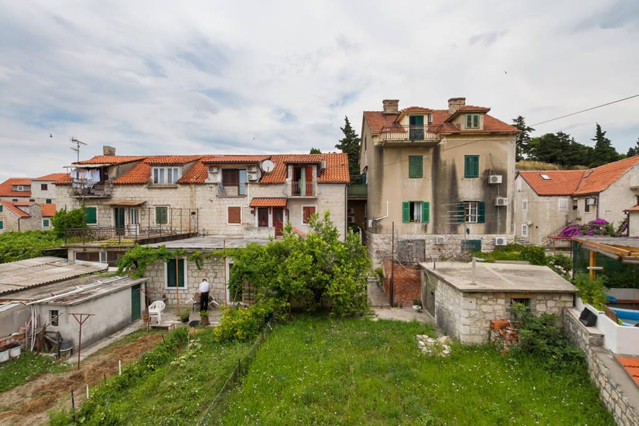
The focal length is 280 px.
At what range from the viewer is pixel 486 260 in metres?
16.5

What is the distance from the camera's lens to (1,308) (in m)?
9.55

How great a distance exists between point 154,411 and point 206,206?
1646 centimetres

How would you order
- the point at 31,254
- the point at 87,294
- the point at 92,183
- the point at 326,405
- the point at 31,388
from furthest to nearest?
the point at 92,183 → the point at 31,254 → the point at 87,294 → the point at 31,388 → the point at 326,405

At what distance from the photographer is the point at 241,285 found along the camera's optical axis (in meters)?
12.7

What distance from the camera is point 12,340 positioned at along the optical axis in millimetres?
9508

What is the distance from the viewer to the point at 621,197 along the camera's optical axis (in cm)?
2158

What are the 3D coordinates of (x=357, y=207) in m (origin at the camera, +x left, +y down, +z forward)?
(-3.81, -0.57, 27.97)

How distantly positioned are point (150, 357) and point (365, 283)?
26.4ft

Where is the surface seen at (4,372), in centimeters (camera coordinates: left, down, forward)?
(967, 491, 852)

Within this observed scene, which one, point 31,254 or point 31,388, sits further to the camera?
point 31,254

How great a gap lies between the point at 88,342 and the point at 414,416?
11.6m

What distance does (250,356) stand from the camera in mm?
8617

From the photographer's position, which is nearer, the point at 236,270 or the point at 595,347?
the point at 595,347

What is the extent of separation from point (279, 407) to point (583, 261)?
12.6 meters

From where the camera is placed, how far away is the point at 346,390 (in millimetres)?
7023

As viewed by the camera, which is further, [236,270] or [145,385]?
[236,270]

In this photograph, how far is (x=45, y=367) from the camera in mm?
9008

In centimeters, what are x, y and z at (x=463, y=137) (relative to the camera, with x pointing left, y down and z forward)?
(-1042, -547, 2009)

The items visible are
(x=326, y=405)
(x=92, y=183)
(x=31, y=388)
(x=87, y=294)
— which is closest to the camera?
(x=326, y=405)

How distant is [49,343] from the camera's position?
10000mm

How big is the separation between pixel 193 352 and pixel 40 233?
33.1 metres

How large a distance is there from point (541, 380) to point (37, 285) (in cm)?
1797
